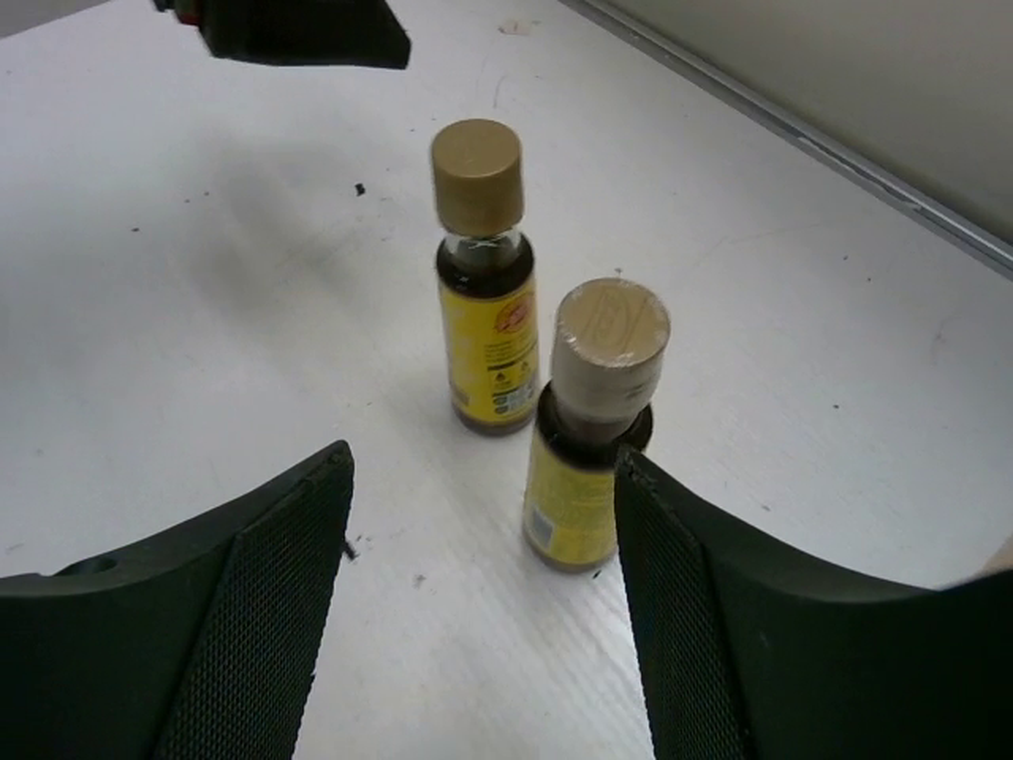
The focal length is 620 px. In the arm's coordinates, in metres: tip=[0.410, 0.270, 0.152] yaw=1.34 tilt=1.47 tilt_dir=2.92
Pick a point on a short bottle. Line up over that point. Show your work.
Short bottle: pixel (483, 254)
Spot straight below the gripper: (498, 605)
Error right in the image ~ -0.003 m
Error up in the image ~ 0.084 m
Image right, in the arm's axes = (cos(yaw), sin(yaw)) = (cos(1.34), sin(1.34)) = (0.229, 0.973)
Image up, in the arm's axes = (-sin(yaw), cos(yaw)) = (-0.973, 0.229)
Move = error right * image right + error up * image up = -0.003 * (0.229, 0.973) + 0.084 * (-0.973, 0.229) = (-0.082, 0.016) m
New position = tip + move = (0.410, 0.270) + (-0.082, 0.016) = (0.328, 0.286) m
Length of the move = sqrt((-0.082)**2 + 0.016**2) = 0.084 m
Lined up before moving (within 0.02 m)? 0.084 >= 0.02, so no
